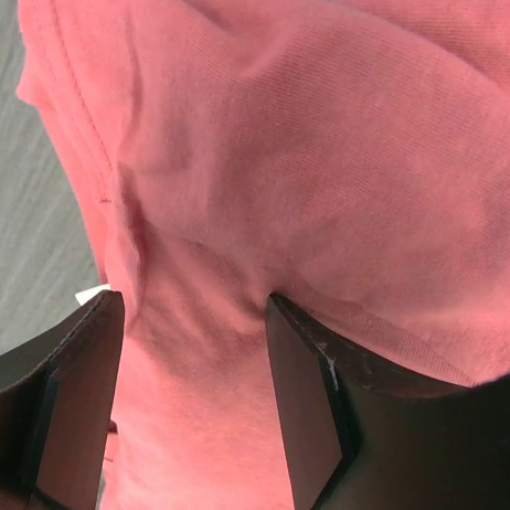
The cloth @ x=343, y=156 within 1 in of the fingers' ends? Write 1 for yes and 0 for no.
0
